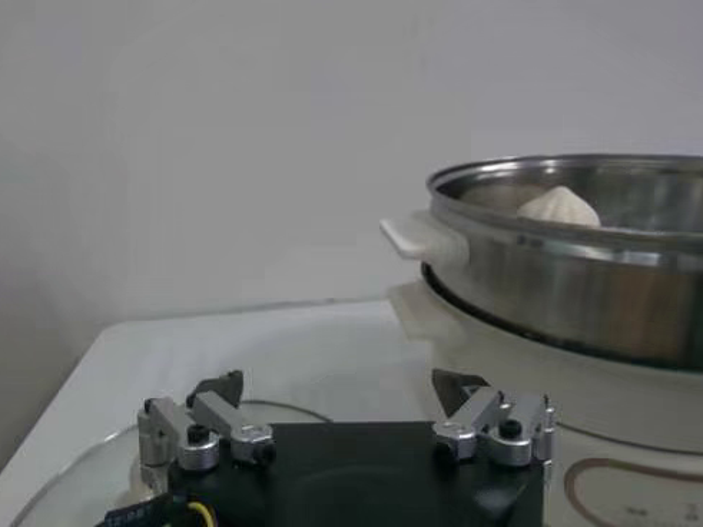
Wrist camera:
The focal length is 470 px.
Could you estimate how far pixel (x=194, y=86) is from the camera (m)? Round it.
0.58 metres
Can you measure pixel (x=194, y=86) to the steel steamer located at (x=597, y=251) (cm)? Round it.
51 centimetres
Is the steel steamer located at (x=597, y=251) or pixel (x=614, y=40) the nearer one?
the steel steamer located at (x=597, y=251)
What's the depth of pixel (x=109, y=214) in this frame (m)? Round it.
0.61 metres
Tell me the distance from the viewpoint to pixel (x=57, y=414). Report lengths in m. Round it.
0.47 metres
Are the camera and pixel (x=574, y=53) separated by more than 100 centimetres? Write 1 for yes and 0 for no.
0
